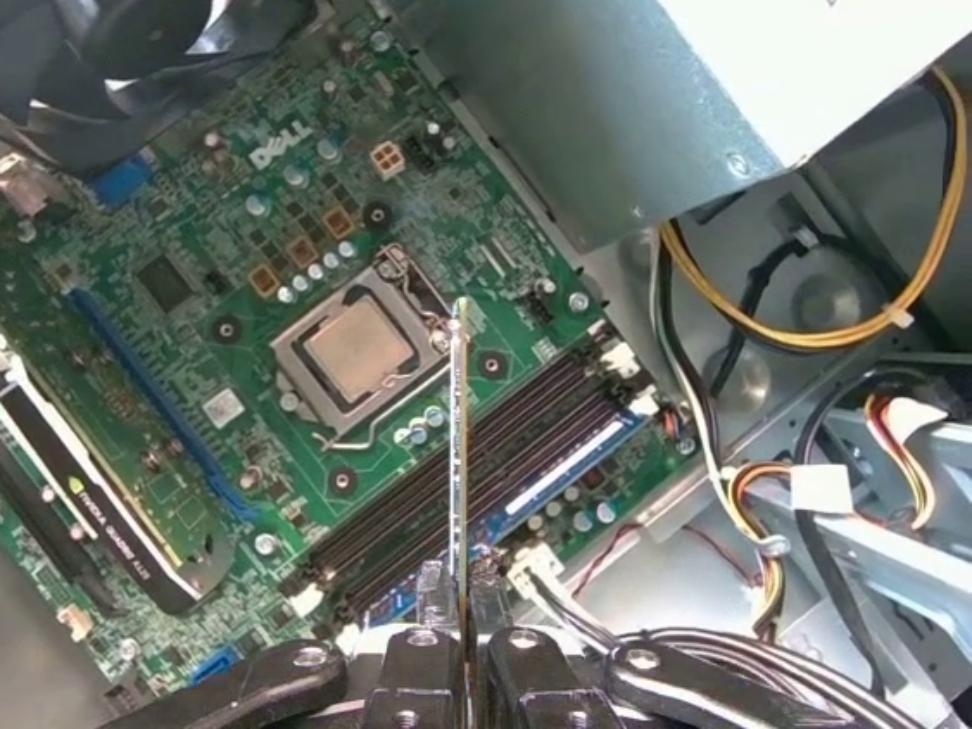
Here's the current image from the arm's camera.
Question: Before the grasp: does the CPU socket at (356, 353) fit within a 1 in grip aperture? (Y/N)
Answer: N.

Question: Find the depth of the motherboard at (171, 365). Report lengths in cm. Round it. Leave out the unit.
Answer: 27

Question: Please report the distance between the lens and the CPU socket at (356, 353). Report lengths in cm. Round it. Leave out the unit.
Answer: 27

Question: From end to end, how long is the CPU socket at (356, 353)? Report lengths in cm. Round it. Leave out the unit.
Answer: 7

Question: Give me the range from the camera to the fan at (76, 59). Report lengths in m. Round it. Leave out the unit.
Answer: 0.17

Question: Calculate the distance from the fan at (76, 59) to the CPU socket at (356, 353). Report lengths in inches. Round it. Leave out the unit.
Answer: 5

